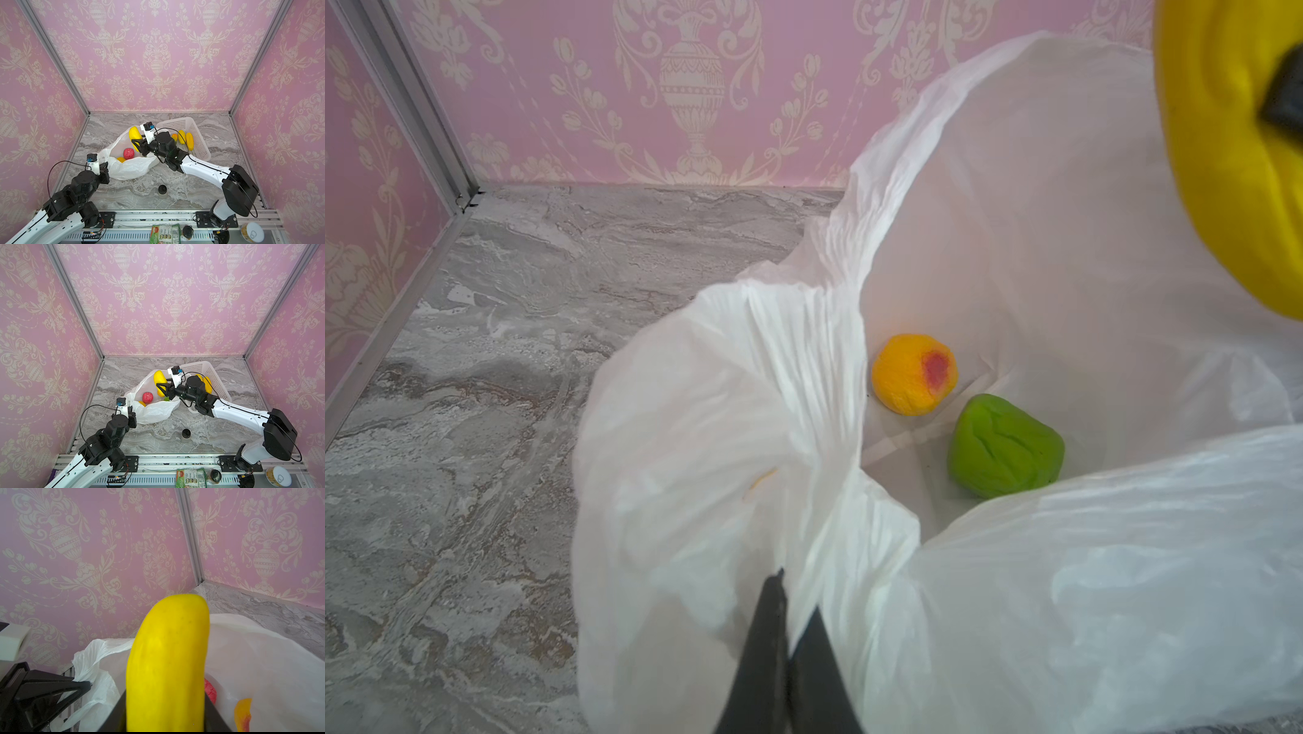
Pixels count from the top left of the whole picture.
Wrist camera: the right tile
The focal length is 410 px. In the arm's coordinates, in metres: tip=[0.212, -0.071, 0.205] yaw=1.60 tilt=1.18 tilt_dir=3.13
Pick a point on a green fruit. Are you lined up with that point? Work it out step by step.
Green fruit: at (1004, 448)
Spot straight below the gripper: (752, 687)
Error right in the picture: about 0.162 m
Error up in the picture: about 0.117 m
Picture right, in the arm's axes = (cos(yaw), sin(yaw)) = (cos(1.60), sin(1.60)) = (-0.029, 1.000)
Picture up, in the arm's axes = (-sin(yaw), cos(yaw)) = (-1.000, -0.029)
Move = error right * picture right + error up * picture up = 0.162 * (-0.029, 1.000) + 0.117 * (-1.000, -0.029) = (-0.122, 0.159) m
Goal = tip + move = (0.212, -0.071) + (-0.122, 0.159) = (0.090, 0.088) m
Distance to move = sqrt((-0.122)^2 + 0.159^2) = 0.200 m
Lined up (within 0.02 m)? 0.200 >= 0.02, so no
